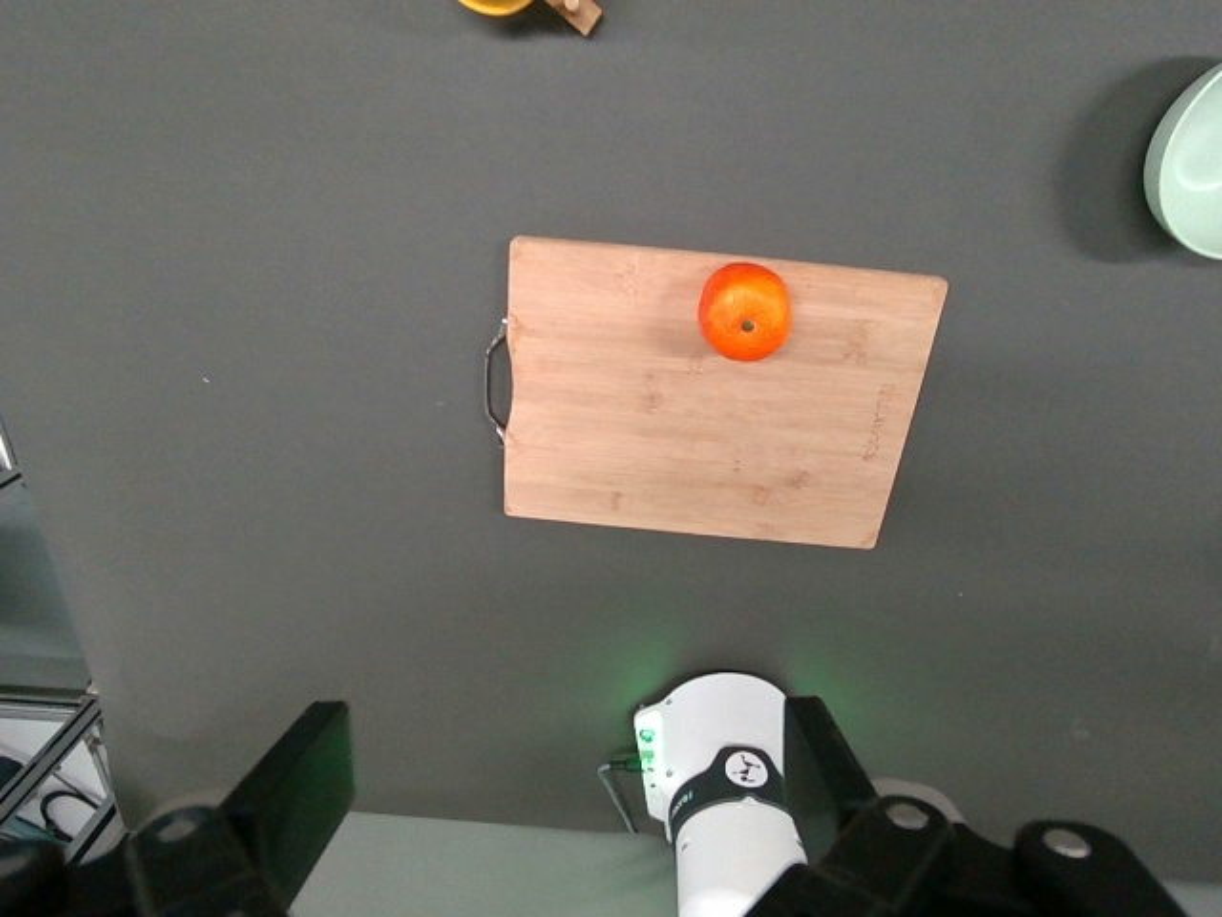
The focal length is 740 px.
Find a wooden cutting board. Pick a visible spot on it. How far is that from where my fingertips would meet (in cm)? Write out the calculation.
Where the fingertips would meet: pixel (570, 746), depth ≈ 16.4 cm
Wooden cutting board: pixel (638, 428), depth ≈ 61.6 cm
Ahead = object depth - fingertip depth = 61.6 - 16.4 = 45.2 cm
Right of the fingertips ≈ 2.9 cm
Down from the fingertips ≈ -9.4 cm
Straight-line distance = √(ahead² + right² + down²) = √(45.2² + 2.9² + (-9.4)²) = 46.3 cm
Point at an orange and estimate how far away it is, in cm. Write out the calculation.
Location: (745, 300)
Edge pixels: (745, 262), (745, 360)
Apparent span = 360 - 262 = 98 px
True span ≈ 7.0 cm
Distance from the camera = focal length · true span / apparent span = 740 · 7.0 / 98 = 52.9 cm
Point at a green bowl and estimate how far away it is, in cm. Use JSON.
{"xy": [1186, 148], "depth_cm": 51.3}
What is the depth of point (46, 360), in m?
0.619
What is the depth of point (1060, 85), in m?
0.505
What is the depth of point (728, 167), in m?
0.536
